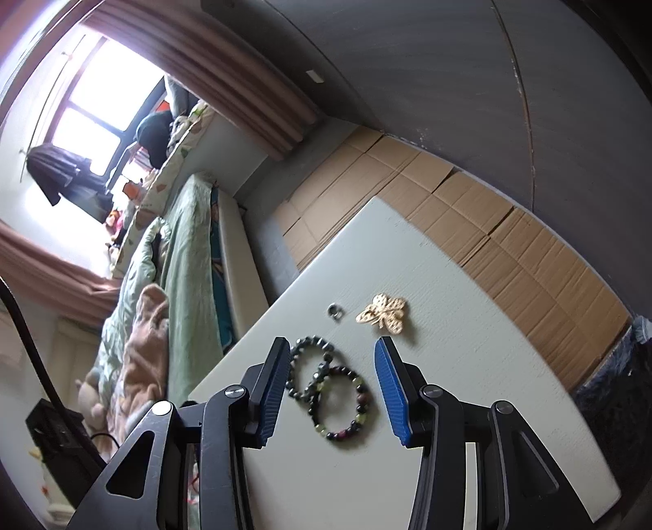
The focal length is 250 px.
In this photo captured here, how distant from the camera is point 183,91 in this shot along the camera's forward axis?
1.090 metres

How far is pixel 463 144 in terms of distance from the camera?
55.2 cm

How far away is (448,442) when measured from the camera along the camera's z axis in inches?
2.07

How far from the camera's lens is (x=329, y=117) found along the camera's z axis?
137.5cm

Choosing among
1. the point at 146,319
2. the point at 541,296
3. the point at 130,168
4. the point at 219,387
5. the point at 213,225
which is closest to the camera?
the point at 219,387

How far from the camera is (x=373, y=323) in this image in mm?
194

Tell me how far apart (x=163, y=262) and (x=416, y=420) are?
960 millimetres

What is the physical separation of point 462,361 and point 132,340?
67.9 centimetres

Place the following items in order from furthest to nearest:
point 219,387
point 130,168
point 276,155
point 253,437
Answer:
point 130,168 → point 276,155 → point 219,387 → point 253,437

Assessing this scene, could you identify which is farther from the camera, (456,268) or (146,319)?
(146,319)

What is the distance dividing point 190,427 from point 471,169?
83.9 cm

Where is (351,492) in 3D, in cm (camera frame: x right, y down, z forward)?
(1.8, 17.3, 15.1)

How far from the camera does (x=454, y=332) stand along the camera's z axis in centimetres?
15.5

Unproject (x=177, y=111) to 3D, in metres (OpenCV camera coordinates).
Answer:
(-1.030, -1.151, 1.175)

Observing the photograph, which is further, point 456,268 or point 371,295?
point 371,295

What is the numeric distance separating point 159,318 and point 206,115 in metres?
1.273

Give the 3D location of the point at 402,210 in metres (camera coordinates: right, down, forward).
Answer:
(0.238, -0.229, 0.777)

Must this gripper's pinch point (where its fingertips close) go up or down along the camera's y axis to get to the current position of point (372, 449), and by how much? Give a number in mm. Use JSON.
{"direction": "down", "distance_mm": 93}

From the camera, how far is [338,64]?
0.652 metres

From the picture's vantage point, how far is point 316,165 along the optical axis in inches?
48.30

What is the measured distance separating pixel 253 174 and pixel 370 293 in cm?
161.1

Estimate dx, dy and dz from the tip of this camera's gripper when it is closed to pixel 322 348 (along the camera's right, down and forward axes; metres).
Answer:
(-0.008, 0.023, 0.086)

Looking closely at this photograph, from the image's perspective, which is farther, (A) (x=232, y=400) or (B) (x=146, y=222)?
(B) (x=146, y=222)

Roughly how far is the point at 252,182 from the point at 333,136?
2.143 feet

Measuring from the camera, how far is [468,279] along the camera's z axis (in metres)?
0.160

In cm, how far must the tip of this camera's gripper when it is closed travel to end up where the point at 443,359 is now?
8.3

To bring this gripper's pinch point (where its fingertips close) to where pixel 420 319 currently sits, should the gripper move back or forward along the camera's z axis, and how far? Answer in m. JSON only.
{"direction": "forward", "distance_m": 0.046}
